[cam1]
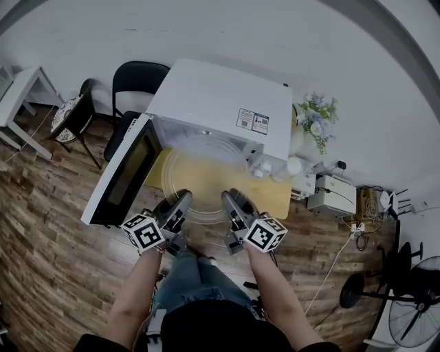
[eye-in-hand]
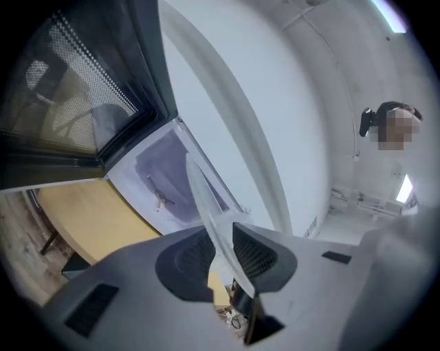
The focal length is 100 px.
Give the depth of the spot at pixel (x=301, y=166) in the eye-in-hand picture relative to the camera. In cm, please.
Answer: It's roughly 94.3 cm from the lens.
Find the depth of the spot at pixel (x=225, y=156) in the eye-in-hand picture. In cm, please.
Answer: 77.7 cm, roughly.
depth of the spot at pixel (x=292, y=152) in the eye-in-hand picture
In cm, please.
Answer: I'd say 84.1 cm.
